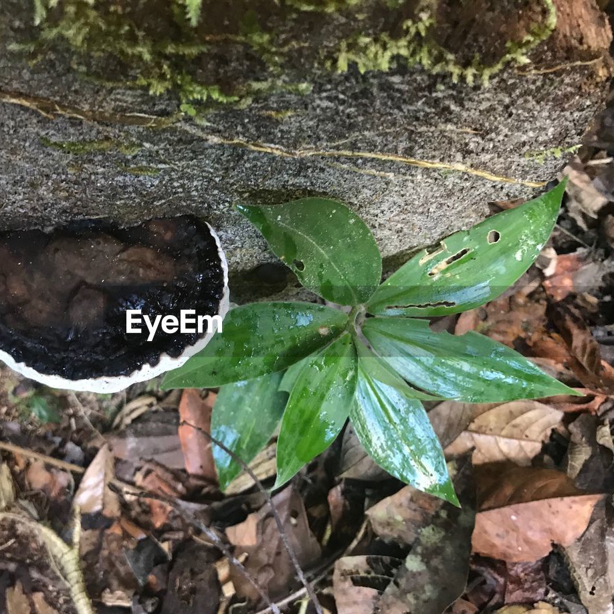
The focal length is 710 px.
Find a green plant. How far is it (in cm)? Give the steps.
Pixel: (368, 341)
Opposite edges: (163, 385), (553, 225)
Apparent size = sqrt((553 - 163)^2 + (385 - 225)^2) = 422 px
True size ≈ 20.4 cm
Distance = focal length * true size / apparent size = 710 * 20.4 / 422 = 34.3 cm
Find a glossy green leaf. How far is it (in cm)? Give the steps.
Pixel: (458, 362)
Opposite edges: (362, 332), (578, 393)
Apparent size = sqrt((578 - 362)^2 + (393 - 332)^2) = 224 px
True size ≈ 10.7 cm
Distance = focal length * true size / apparent size = 710 * 10.7 / 224 = 33.9 cm
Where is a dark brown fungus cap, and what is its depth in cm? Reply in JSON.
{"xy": [92, 299], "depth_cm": 31.1}
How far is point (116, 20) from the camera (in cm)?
23.0
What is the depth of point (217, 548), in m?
0.47
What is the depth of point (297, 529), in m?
0.46
